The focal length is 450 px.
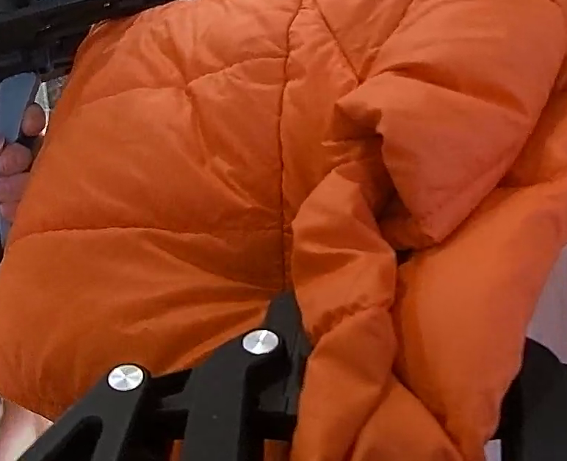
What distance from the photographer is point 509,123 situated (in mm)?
87

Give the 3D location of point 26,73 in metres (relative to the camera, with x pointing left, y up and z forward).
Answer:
(0.132, 0.068, 0.190)

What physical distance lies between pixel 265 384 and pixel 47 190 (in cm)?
11.0

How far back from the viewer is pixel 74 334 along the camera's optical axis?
12.5 centimetres

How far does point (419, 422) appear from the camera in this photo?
0.236ft

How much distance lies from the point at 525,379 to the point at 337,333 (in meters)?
0.035

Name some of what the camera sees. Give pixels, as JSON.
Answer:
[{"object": "jacket", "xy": [316, 133]}]

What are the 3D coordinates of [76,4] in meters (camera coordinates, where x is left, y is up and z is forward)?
(0.099, 0.093, 0.171)

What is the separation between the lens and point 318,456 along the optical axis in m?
0.071

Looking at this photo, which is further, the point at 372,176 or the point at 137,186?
the point at 137,186

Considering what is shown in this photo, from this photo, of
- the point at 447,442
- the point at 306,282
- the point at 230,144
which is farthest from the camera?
the point at 230,144

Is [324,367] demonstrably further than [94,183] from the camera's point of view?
No

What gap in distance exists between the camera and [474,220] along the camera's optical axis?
0.293 feet

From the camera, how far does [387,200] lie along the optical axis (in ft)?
0.317

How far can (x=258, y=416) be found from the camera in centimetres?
7.9

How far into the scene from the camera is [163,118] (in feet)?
0.466

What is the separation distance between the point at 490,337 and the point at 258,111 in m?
0.092

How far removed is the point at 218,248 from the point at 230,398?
0.061m
